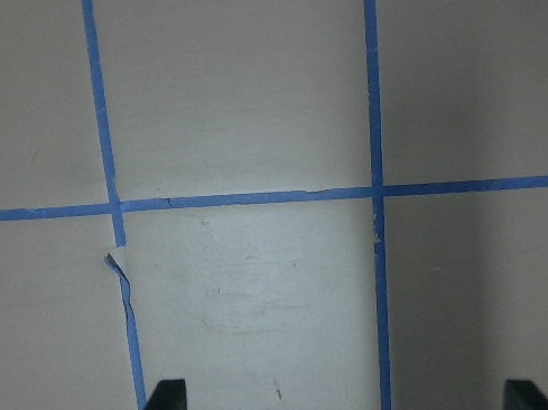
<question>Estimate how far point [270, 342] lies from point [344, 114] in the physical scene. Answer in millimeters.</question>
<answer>225</answer>
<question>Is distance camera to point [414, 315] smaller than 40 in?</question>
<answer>yes</answer>
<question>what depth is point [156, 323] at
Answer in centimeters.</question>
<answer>50.7</answer>
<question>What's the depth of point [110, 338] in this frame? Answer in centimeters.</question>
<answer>51.6</answer>
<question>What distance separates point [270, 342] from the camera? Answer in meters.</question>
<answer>0.497</answer>
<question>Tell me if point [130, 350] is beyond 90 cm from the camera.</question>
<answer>no</answer>
